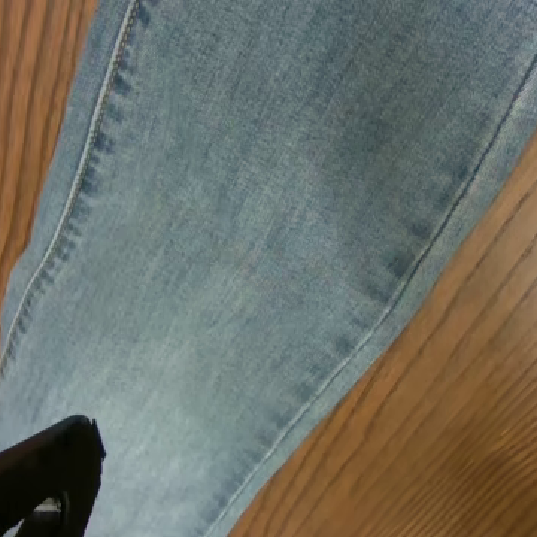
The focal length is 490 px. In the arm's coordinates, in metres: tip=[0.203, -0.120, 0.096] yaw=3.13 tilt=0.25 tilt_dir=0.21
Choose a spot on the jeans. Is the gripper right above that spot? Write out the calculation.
Jeans: at (294, 133)
Spot straight below the gripper: (393, 234)
Error right in the image ≈ -0.039 m
Error up in the image ≈ 0.036 m
Image right, in the arm's axes = (cos(yaw), sin(yaw)) = (cos(3.13), sin(3.13)) = (-1.000, 0.012)
Image up, in the arm's axes = (-sin(yaw), cos(yaw)) = (-0.012, -1.000)
Move = error right × image right + error up × image up = -0.039 × (-1.000, 0.012) + 0.036 × (-0.012, -1.000) = (0.039, -0.036) m
New position = tip + move = (0.203, -0.120) + (0.039, -0.036) = (0.242, -0.156) m
Distance to move = √(0.039² + (-0.036)²) = 0.053 m
Lined up (within 0.02 m)? 0.053 ≥ 0.02, so no
